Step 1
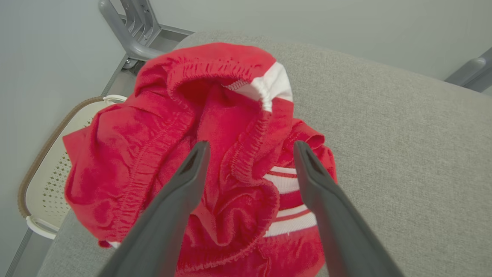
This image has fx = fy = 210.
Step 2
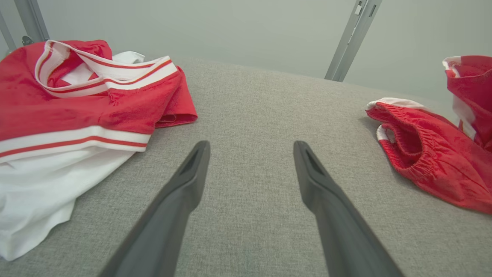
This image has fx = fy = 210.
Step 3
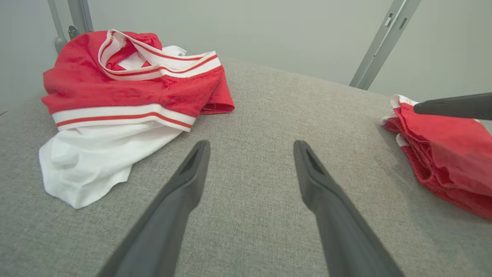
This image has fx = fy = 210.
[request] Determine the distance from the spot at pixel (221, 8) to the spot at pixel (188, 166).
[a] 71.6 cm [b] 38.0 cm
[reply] a
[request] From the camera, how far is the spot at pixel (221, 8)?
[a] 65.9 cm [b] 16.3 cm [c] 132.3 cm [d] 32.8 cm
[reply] a
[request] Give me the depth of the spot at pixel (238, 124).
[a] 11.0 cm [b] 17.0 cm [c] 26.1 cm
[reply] c
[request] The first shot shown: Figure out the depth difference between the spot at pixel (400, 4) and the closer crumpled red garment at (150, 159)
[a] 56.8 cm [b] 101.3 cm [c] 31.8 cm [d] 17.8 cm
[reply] c
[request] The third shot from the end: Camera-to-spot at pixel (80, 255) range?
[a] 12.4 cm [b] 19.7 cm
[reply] b
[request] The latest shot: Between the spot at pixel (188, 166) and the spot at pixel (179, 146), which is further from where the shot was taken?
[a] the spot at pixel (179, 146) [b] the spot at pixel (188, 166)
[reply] a
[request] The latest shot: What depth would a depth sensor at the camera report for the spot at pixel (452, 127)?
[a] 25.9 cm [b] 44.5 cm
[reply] a
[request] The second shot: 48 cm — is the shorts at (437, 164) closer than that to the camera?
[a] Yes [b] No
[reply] a
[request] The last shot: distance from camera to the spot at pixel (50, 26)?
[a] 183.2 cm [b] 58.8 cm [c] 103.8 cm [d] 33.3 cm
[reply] b
